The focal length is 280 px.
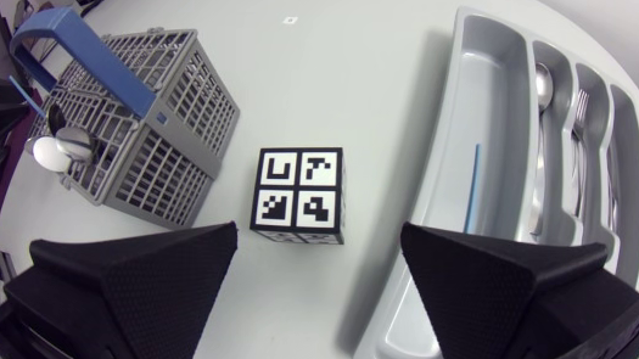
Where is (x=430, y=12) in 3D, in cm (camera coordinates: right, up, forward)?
(15.4, 22.8, 31.0)

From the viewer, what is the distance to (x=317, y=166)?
18.8cm

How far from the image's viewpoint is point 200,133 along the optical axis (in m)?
0.224

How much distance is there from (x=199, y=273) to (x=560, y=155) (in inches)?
12.16

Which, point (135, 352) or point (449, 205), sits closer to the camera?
point (135, 352)

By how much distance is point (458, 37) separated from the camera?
218 mm

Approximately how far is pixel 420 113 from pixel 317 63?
130mm

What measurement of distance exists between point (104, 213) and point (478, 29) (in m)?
0.498

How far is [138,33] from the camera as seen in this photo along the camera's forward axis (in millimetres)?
192

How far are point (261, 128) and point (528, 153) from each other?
25.2 cm

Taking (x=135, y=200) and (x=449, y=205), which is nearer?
(x=135, y=200)

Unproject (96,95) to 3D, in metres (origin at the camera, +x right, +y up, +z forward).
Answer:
(-0.190, 0.067, 0.170)

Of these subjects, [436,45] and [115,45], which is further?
[436,45]

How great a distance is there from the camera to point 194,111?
0.207 m

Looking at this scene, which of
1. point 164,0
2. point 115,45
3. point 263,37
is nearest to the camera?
point 115,45

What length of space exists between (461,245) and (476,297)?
0.015 metres

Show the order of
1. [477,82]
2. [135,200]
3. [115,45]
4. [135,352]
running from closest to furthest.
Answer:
[135,352]
[135,200]
[115,45]
[477,82]

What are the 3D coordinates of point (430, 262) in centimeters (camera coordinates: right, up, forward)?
(3.6, -2.8, 8.3)

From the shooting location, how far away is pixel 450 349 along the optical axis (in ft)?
0.213

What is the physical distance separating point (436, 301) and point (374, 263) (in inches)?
5.71

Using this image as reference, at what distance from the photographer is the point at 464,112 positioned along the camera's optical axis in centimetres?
24.9

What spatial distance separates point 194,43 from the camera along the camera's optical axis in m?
0.177

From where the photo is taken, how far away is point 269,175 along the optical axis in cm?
19.0
